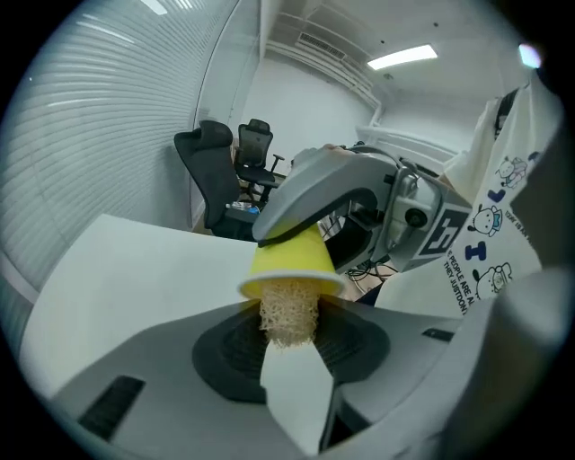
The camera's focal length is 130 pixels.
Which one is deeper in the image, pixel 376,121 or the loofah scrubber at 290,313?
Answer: Pixel 376,121
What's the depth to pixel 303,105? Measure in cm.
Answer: Around 238.2 centimetres
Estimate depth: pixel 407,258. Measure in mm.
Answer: Around 106 millimetres
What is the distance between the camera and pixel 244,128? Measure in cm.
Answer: Around 153.0 centimetres
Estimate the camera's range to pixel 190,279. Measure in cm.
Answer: Around 20.5 centimetres
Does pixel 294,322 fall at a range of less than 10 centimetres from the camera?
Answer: Yes
